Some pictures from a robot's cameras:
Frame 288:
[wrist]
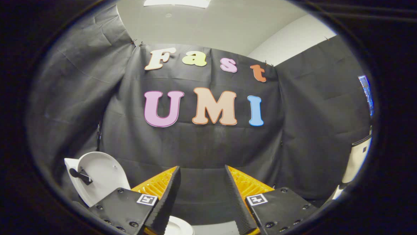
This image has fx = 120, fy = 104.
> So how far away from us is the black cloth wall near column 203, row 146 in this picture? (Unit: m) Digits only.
0.773
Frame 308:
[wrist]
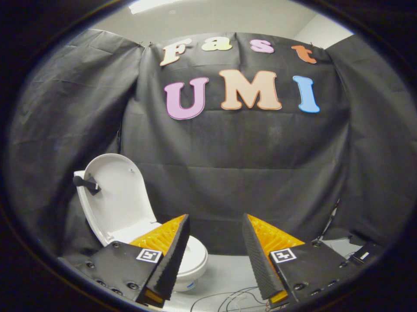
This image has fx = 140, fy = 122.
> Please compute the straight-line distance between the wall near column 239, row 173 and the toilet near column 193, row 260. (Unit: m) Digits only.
0.559
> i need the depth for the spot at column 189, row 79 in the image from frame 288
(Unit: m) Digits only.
0.855
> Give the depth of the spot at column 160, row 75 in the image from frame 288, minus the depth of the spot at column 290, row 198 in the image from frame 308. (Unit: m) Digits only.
0.139
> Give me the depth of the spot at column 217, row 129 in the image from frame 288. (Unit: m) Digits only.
0.817
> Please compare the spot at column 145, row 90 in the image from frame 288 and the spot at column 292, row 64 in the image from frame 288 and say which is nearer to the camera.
spot at column 145, row 90 in the image from frame 288
